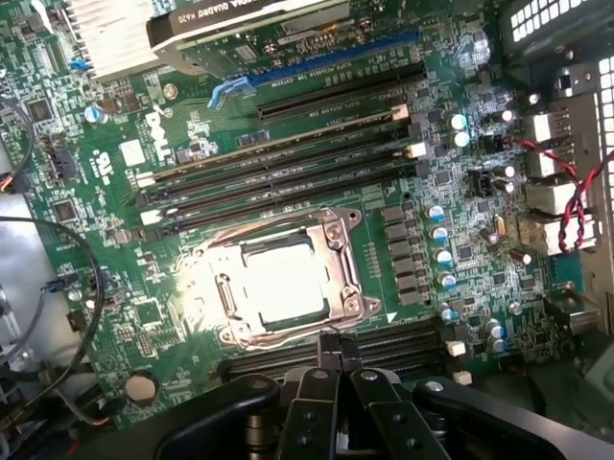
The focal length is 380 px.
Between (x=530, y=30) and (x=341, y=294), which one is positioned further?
(x=341, y=294)

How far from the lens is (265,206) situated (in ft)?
0.72

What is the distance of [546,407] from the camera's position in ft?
0.65

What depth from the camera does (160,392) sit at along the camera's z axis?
254 mm

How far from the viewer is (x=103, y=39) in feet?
0.65

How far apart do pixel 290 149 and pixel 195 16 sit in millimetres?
87

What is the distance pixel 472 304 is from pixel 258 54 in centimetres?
18.4

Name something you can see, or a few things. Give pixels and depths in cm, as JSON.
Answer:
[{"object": "cpu", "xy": [278, 279], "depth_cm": 22.3}]

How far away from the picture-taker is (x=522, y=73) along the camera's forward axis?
19.9 centimetres

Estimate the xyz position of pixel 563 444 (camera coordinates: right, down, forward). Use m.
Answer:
(0.050, 0.041, 0.073)

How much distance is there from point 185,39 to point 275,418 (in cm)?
13.3

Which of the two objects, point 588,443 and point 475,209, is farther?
point 475,209

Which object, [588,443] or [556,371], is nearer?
[588,443]

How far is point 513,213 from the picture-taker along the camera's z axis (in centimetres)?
21.6

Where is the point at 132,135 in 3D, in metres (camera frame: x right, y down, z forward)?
(-0.101, -0.057, 0.218)

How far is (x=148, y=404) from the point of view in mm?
252

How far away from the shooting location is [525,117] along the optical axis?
197 mm

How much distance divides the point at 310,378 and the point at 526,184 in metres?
0.17
